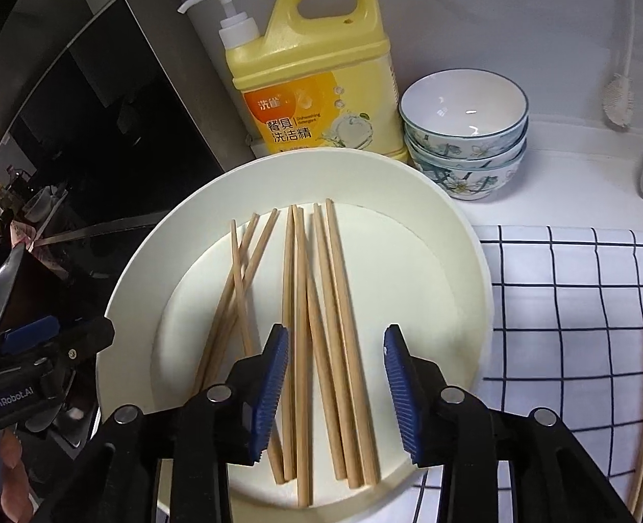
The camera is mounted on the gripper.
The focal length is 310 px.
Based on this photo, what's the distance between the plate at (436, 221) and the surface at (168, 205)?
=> Close to 37.0 cm.
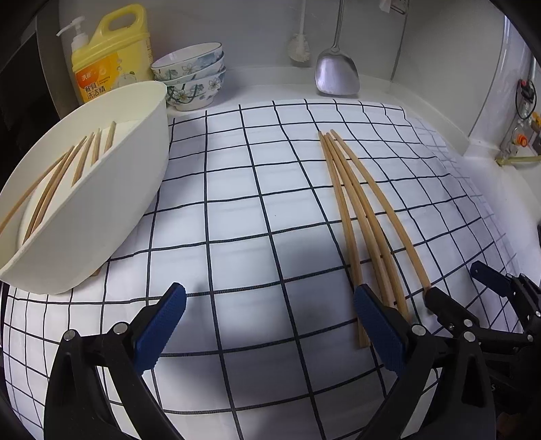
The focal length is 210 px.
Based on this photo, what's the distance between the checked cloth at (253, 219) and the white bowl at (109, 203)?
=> Close to 10.8 cm.
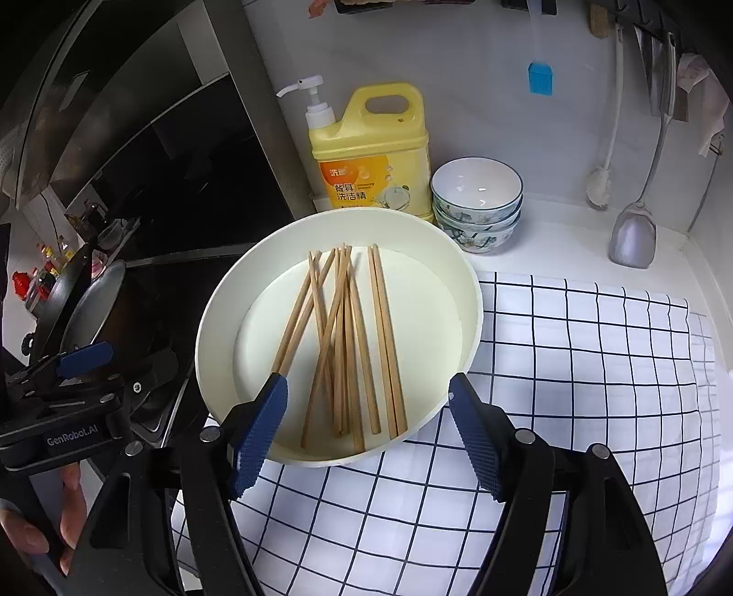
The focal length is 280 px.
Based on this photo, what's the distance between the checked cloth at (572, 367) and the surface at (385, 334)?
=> Close to 21.3 cm.
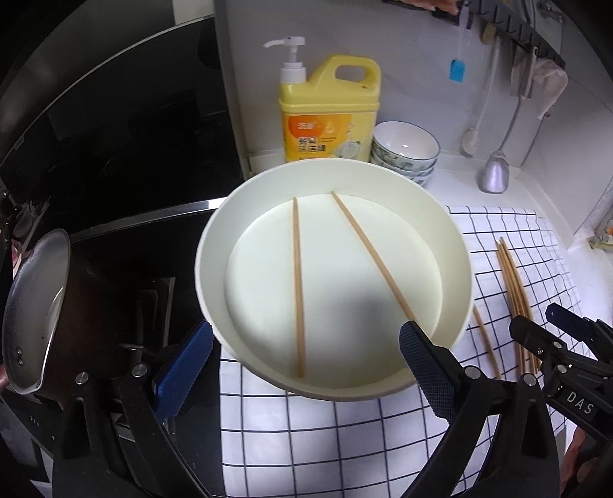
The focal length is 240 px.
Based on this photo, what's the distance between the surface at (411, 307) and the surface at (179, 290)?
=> Close to 29.2 cm.
